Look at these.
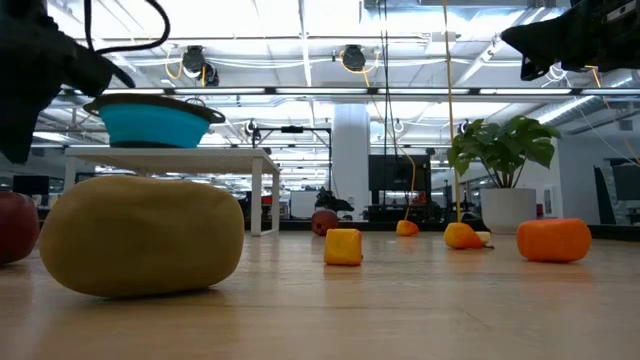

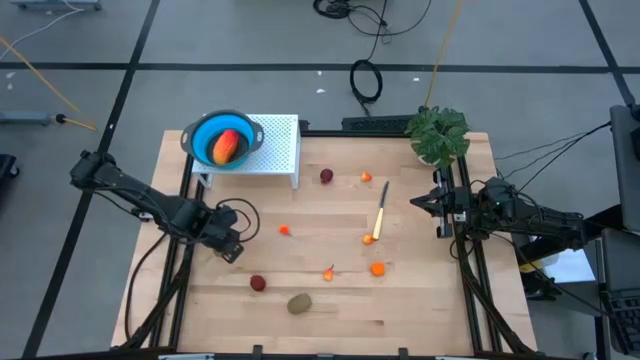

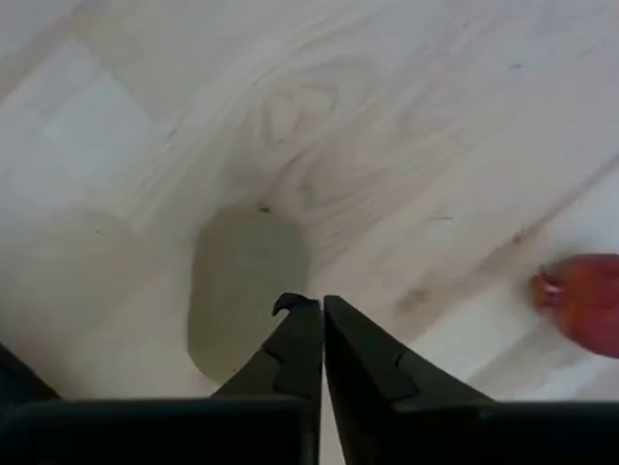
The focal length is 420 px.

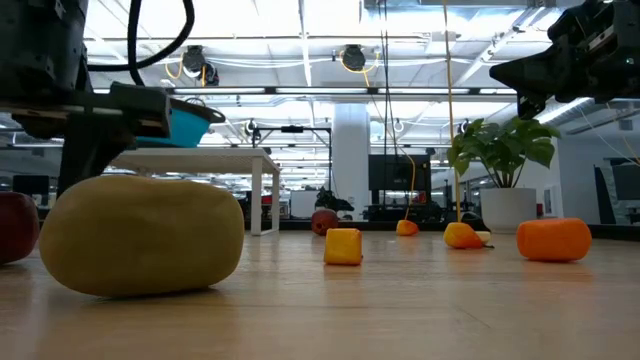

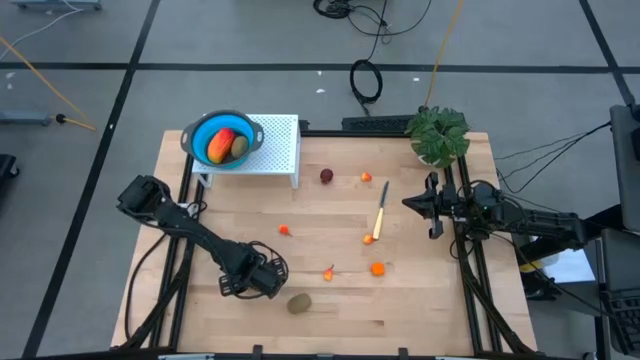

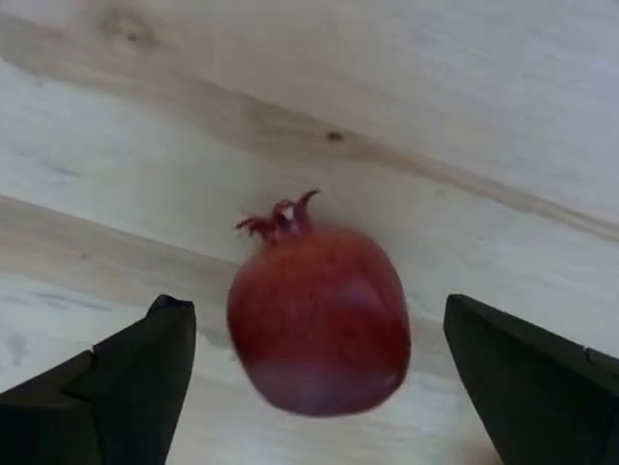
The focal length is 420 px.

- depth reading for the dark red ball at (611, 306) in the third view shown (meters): 0.174
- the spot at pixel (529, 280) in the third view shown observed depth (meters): 0.207
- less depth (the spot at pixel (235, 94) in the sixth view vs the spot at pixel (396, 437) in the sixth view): spot at pixel (235, 94) in the sixth view
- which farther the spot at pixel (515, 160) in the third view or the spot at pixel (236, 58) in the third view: spot at pixel (515, 160) in the third view
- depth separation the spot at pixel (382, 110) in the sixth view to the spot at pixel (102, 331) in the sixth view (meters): 0.028
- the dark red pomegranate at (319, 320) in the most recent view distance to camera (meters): 0.095
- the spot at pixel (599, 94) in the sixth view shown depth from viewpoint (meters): 0.110
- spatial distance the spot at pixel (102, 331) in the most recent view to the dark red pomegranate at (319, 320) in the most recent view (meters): 0.085
